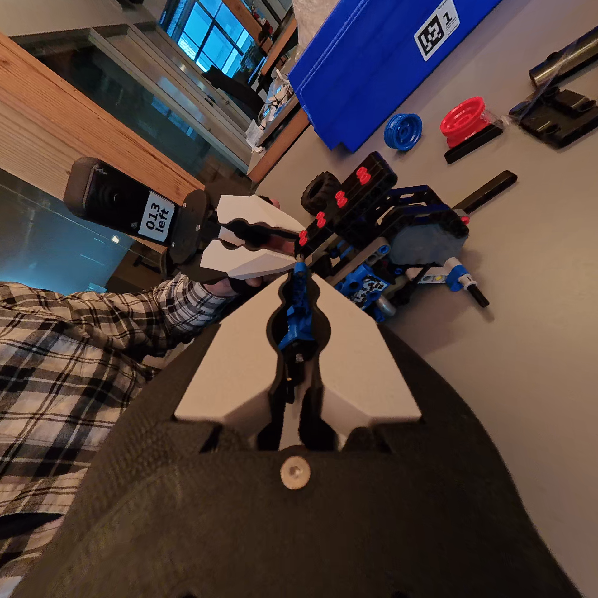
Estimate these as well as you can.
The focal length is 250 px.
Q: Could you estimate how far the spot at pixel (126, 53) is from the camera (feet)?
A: 11 feet.
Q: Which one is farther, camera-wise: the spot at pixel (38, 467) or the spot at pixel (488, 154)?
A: The spot at pixel (38, 467).
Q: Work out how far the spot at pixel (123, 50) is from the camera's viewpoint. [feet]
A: 11 feet.
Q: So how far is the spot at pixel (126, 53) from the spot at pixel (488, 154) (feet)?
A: 17 feet.
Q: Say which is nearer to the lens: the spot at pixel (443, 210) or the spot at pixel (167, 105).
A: The spot at pixel (443, 210).
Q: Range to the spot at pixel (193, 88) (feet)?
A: 14 feet.
